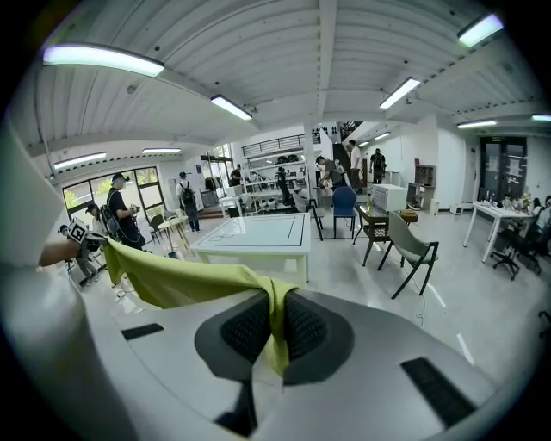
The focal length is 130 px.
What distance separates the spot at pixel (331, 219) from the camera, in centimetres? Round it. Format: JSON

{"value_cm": 343}

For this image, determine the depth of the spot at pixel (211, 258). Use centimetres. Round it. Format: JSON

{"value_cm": 241}

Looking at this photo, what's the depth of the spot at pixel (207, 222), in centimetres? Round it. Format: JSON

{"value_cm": 493}

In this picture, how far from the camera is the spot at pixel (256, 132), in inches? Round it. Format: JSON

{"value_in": 169}

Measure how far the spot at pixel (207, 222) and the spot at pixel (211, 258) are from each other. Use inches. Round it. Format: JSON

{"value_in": 119}

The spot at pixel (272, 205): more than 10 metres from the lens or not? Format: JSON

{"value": false}

